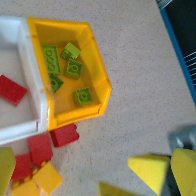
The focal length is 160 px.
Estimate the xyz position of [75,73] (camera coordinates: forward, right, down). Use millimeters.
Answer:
(335, -48, -51)

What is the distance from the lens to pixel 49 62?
0.314m

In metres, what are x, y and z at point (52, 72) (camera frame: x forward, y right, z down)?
(0.297, -0.086, -0.047)

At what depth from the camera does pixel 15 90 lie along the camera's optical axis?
0.847 feet

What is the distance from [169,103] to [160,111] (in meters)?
0.057

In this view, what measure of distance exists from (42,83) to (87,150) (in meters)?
0.167

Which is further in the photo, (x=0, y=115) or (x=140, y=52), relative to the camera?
(x=140, y=52)

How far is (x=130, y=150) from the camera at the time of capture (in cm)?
37.2

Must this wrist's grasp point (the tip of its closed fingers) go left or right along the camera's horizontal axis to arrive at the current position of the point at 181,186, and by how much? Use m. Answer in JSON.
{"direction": "right", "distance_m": 0.048}

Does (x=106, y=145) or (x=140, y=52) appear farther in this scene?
(x=140, y=52)

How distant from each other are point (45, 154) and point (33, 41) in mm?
177

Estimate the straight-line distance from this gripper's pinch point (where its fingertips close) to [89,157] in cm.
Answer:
23.9

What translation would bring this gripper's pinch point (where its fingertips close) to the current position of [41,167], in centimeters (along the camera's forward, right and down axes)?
(14.9, -8.4, 7.4)

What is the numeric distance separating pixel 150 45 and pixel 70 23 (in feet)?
1.086

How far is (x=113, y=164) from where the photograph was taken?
34.0 centimetres

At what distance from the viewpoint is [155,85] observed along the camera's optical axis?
48.5 centimetres

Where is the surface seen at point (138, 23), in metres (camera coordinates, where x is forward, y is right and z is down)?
(0.534, 0.135, -0.250)

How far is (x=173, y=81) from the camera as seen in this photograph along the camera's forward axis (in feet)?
1.766

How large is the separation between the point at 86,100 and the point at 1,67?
0.167 meters

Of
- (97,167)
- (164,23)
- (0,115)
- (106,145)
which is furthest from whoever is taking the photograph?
(164,23)

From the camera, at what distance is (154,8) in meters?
0.616

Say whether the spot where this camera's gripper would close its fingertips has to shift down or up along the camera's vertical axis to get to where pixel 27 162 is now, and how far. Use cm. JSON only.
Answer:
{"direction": "down", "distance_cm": 6.2}

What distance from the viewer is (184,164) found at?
83 mm

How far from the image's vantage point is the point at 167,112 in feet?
1.569

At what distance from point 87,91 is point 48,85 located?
11.3 cm

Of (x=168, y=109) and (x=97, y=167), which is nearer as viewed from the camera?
(x=97, y=167)

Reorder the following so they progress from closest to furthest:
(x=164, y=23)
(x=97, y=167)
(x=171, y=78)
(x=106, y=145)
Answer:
(x=97, y=167)
(x=106, y=145)
(x=171, y=78)
(x=164, y=23)
